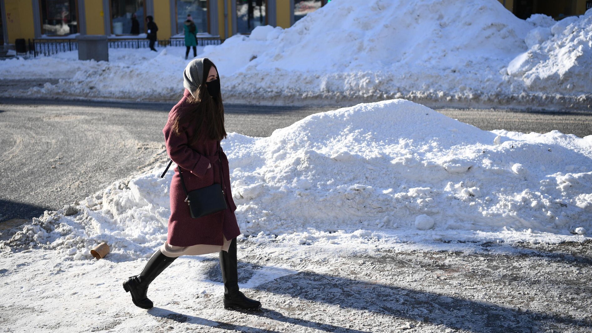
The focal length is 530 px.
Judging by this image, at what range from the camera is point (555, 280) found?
156 inches

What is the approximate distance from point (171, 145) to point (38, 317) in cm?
155

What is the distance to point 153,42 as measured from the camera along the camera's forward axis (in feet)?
82.6

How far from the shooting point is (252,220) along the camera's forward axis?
5140 millimetres

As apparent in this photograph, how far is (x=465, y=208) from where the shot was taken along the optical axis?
516 cm

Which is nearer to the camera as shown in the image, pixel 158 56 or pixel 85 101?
pixel 85 101

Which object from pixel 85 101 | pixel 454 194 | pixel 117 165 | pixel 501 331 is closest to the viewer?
pixel 501 331

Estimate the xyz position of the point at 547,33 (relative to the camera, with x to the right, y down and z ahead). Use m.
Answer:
(7.17, -3.78, 15.14)

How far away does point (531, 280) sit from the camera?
13.1ft

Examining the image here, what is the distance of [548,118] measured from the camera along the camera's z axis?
427 inches

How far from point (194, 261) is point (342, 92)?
1008 centimetres

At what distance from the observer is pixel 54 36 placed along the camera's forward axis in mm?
26938

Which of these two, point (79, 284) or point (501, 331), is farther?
point (79, 284)

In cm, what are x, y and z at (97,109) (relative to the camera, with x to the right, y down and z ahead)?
(-503, -145, 1343)

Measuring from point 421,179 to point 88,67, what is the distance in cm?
1736

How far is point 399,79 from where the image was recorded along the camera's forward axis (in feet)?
46.4

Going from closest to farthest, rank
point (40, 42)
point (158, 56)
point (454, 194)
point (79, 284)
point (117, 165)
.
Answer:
1. point (79, 284)
2. point (454, 194)
3. point (117, 165)
4. point (158, 56)
5. point (40, 42)

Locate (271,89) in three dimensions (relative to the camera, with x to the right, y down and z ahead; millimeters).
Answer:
(-686, -2108, 14616)

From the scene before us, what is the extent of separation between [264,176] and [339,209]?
0.97 meters

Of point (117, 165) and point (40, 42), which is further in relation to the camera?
point (40, 42)

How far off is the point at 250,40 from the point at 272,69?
3319 millimetres

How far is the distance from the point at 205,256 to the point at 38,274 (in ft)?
4.47

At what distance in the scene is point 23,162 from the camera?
27.3ft
